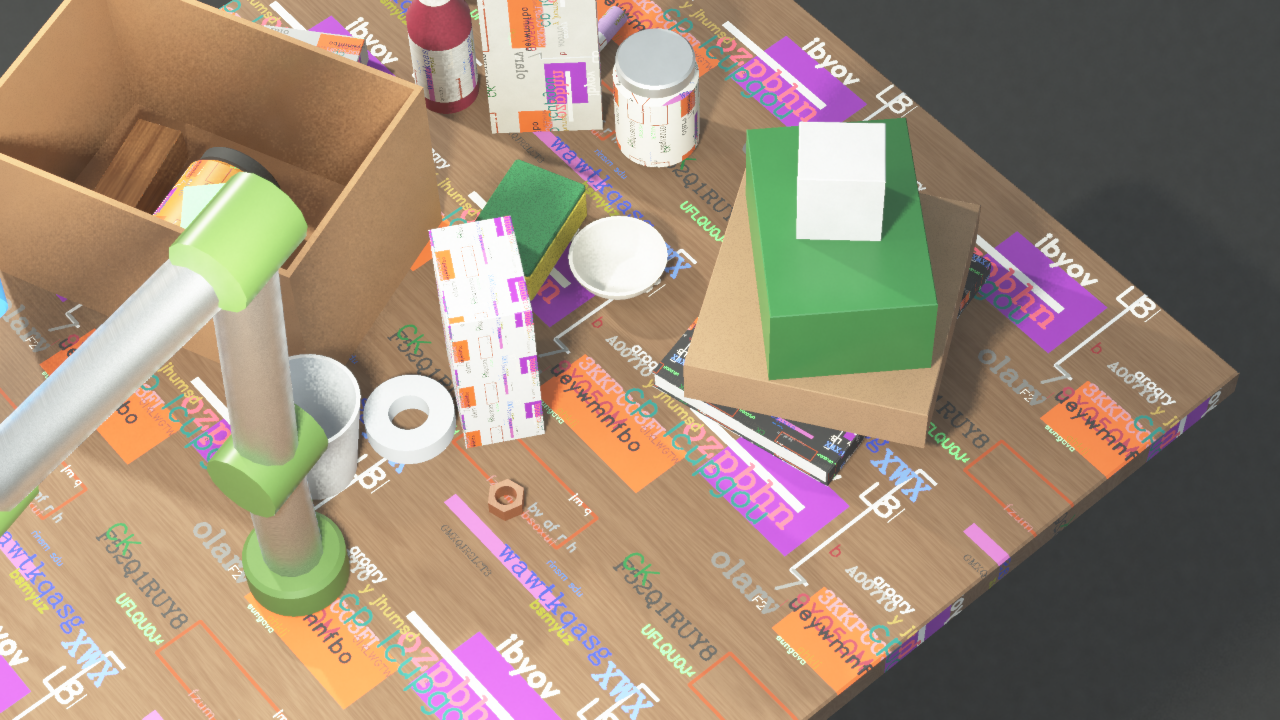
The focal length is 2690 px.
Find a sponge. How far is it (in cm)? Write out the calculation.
Position in the image: (538, 216)
Edges: (489, 199), (565, 248)
Size in pixels = √((565 - 489)² + (248 - 199)²) = 90 px
Actual size ≈ 7.2 cm
Depth = focal length × actual size / size in pixels = 2690 × 7.2 / 90 = 215.2 cm
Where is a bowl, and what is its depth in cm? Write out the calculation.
Position in the image: (618, 257)
Edges: (569, 258), (666, 258)
Size in pixels = 666 - 569 = 97 px
Actual size ≈ 7.8 cm
Depth = focal length × actual size / size in pixels = 2690 × 7.8 / 97 = 216.3 cm
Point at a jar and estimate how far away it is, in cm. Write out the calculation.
Position in the image: (656, 98)
Edges: (654, 28), (657, 166)
Size in pixels = √((657 - 654)² + (166 - 28)²) = 138 px
Actual size ≈ 11.6 cm
Depth = focal length × actual size / size in pixels = 2690 × 11.6 / 138 = 226.1 cm
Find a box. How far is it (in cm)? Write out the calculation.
Position in the image: (840, 181)
Edges: (839, 239), (842, 123)
Size in pixels = √((842 - 839)² + (239 - 123)²) = 116 px
Actual size ≈ 8.7 cm
Depth = focal length × actual size / size in pixels = 2690 × 8.7 / 116 = 201.7 cm
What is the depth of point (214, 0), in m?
3.164
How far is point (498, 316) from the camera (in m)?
1.946
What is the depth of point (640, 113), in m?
2.169
